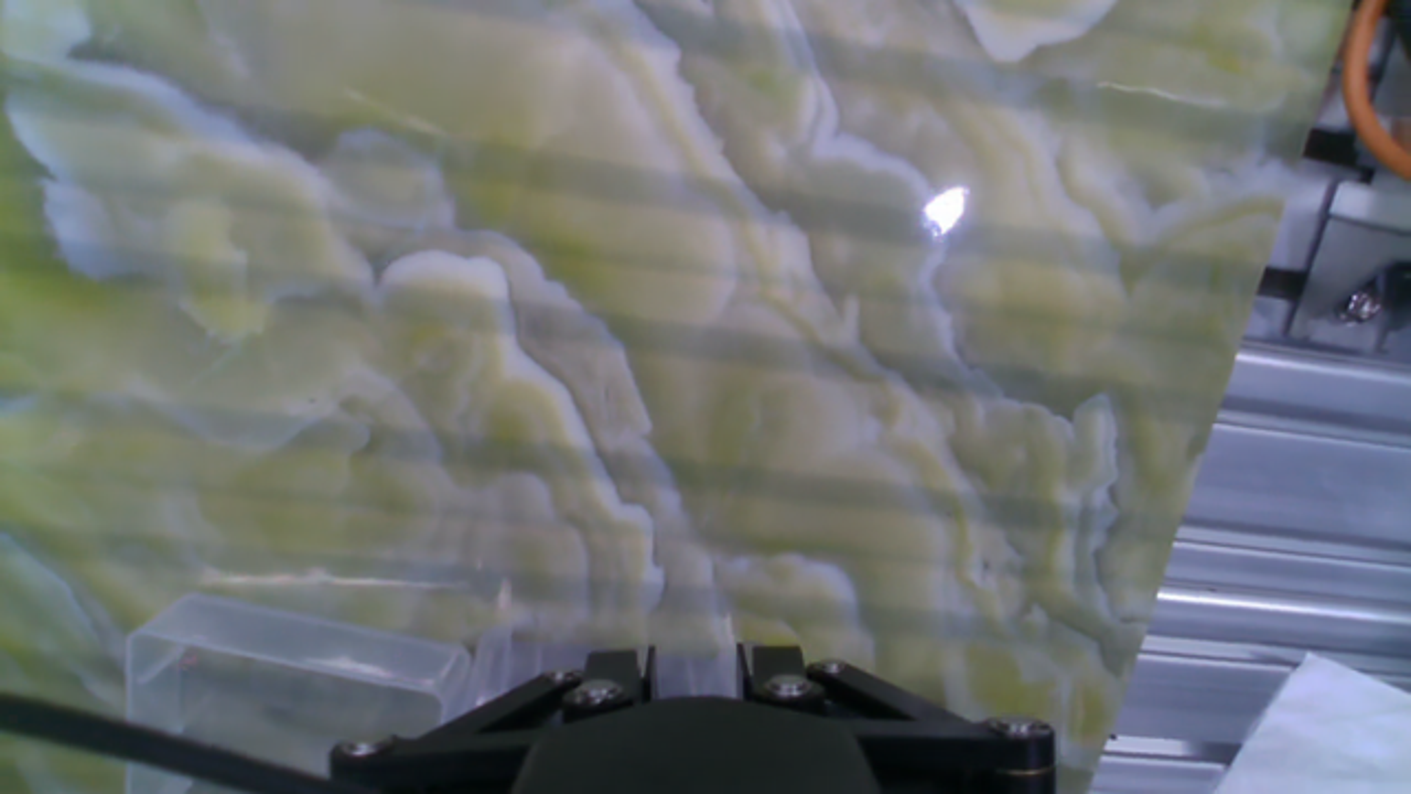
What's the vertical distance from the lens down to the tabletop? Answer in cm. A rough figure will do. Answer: approximately 26 cm
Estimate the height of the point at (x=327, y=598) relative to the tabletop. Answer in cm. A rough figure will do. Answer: approximately 0 cm
